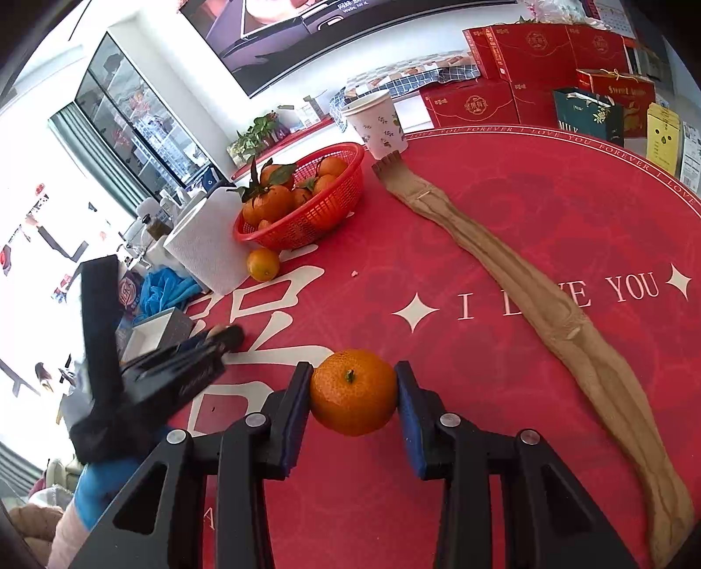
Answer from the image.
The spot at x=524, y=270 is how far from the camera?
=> 134 millimeters
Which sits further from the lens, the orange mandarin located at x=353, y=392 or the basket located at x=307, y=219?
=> the basket
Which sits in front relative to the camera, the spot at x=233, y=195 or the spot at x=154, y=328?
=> the spot at x=233, y=195
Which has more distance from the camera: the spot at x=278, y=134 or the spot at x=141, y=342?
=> the spot at x=278, y=134
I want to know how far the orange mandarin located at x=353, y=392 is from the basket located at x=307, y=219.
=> 176 millimeters
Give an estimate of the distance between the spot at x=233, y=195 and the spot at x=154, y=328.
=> 255 millimeters
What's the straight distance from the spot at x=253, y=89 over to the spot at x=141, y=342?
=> 1788 millimeters
